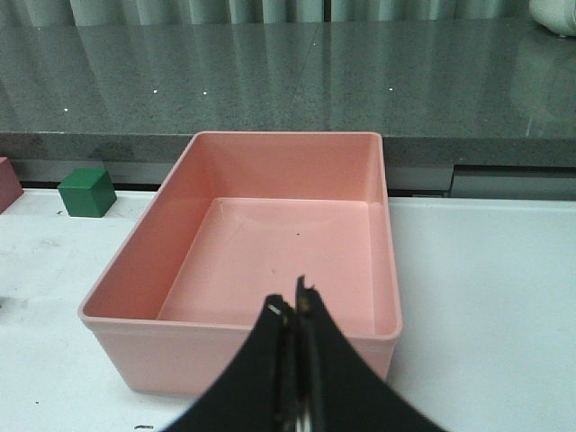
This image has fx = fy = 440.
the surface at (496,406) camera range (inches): 14
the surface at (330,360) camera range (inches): 3
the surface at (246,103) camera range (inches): 27
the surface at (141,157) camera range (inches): 25
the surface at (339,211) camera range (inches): 23
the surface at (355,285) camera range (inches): 19
